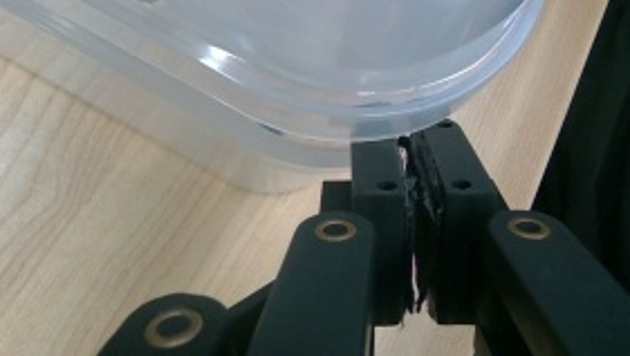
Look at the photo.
1. What distance is point 554,39 from the camera at? Report lengths in inches. Answer in a sentence.
Judging by eye, point 554,39 is 9.8in from the camera.
2. Which lies at a shorter distance from the camera: point 68,139 or point 460,242? Answer in a sentence.
The nearer to the camera, of point 68,139 and point 460,242, is point 460,242.
3. Need the farther of point 478,198 and point 63,269 from the camera. Answer in a sentence.
Between point 478,198 and point 63,269, the more distant from the lens is point 63,269.
4. In this photo, does point 530,249 lie less than 2in from the point the shot was taken from? Write 1 for yes and 0 for no.
0
